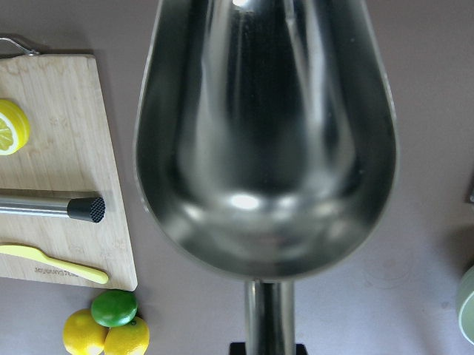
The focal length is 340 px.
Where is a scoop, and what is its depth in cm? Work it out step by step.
Location: (265, 144)
Edges: (138, 177), (393, 177)
Size in pixels = 393 − 138 = 255 px
Physical size ≈ 12.3 cm
Distance from the camera = focal length × physical size ÷ size in pixels = 340 × 12.3 ÷ 255 = 16.4 cm
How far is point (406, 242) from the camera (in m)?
0.42
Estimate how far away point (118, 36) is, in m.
0.36
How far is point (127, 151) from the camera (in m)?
0.42
